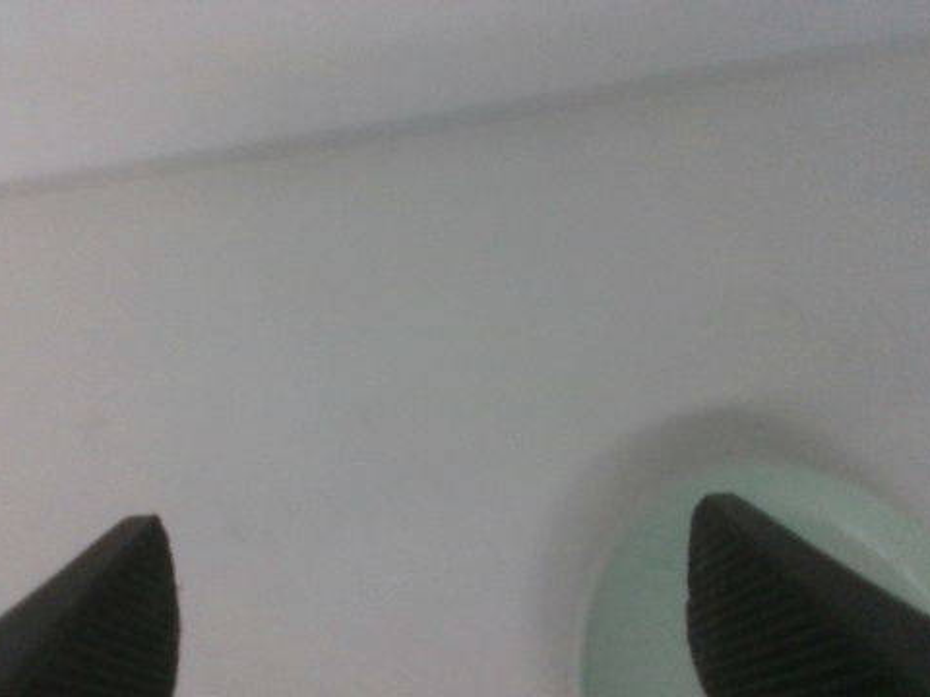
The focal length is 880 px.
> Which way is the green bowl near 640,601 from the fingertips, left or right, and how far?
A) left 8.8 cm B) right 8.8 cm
B)
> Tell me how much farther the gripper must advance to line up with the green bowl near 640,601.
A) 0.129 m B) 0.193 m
B)
